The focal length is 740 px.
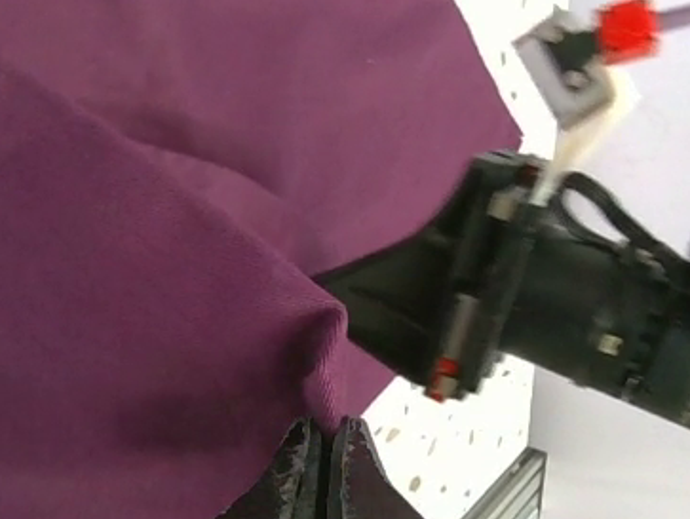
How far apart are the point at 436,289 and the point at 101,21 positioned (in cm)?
16.8

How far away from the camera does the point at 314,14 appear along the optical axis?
14.99 inches

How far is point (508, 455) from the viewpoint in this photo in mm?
754

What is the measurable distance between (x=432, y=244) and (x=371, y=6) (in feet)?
0.57

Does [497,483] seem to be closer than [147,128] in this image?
No

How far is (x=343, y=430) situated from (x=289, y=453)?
0.01 metres

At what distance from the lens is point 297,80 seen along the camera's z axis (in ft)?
1.25

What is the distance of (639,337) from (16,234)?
0.21 m

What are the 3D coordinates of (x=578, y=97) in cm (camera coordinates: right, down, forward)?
(8.5, -5.8, 26.9)

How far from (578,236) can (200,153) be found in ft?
0.55

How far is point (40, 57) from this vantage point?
27.2cm

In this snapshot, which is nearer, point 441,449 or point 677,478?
point 441,449

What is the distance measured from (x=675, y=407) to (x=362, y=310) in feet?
0.45

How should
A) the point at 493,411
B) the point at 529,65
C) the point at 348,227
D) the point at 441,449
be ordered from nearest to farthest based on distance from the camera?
1. the point at 529,65
2. the point at 348,227
3. the point at 441,449
4. the point at 493,411

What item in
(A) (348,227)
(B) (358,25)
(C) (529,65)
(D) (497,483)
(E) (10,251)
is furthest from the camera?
(D) (497,483)

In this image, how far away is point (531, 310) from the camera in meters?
0.28

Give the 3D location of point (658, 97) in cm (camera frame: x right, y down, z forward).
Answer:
(27.4, -14.1, 64.1)

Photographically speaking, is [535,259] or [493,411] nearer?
[535,259]

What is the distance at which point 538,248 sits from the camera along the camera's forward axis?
0.942 feet

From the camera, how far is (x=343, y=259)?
0.45m

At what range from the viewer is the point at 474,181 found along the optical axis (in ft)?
0.95

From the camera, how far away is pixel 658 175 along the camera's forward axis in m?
0.66

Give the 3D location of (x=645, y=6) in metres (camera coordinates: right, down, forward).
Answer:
(0.101, -0.085, 0.248)
